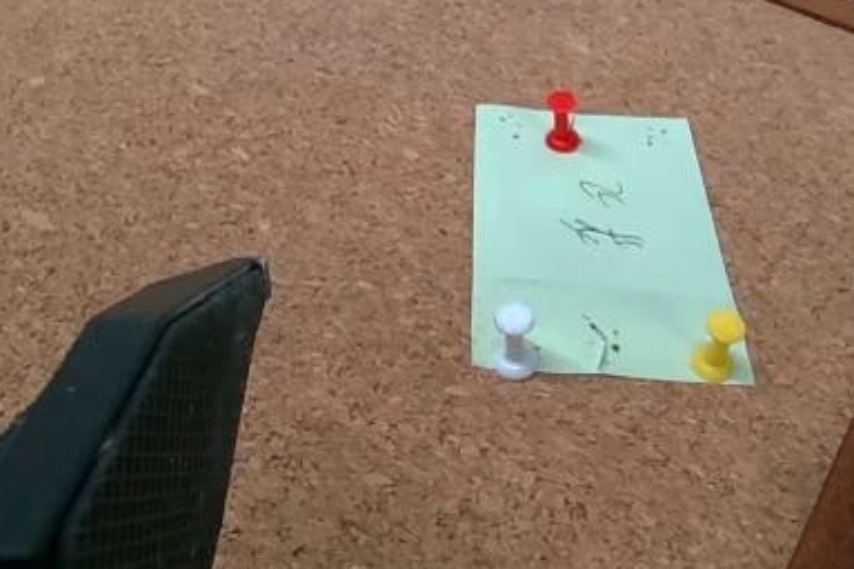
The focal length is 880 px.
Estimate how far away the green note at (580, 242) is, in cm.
18.0
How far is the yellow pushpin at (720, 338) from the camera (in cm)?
15.5
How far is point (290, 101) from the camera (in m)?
0.200
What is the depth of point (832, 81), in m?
0.229
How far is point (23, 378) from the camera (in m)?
0.140
